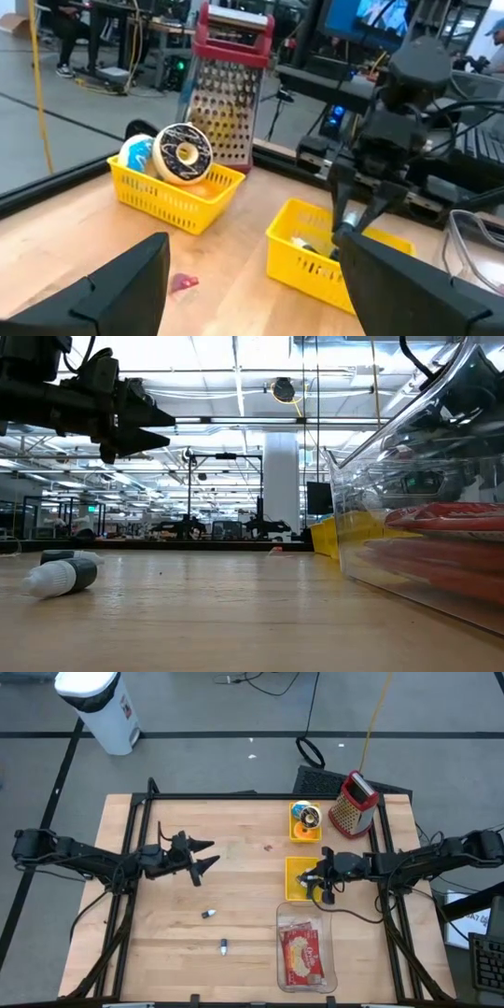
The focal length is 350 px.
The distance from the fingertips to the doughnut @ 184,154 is 36.6 centimetres.
